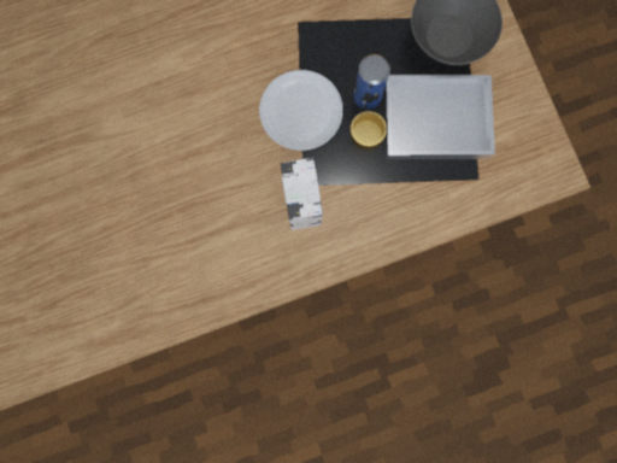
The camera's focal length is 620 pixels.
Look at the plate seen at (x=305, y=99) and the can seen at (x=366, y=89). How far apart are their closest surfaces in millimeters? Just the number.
25
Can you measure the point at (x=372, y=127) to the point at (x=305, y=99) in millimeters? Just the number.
138
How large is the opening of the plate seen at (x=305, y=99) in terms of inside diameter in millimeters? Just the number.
152
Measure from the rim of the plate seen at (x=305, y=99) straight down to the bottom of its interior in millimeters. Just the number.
10
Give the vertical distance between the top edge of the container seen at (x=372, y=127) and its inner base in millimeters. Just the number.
38
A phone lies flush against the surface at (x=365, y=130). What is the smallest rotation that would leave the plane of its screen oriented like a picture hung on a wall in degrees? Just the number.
90
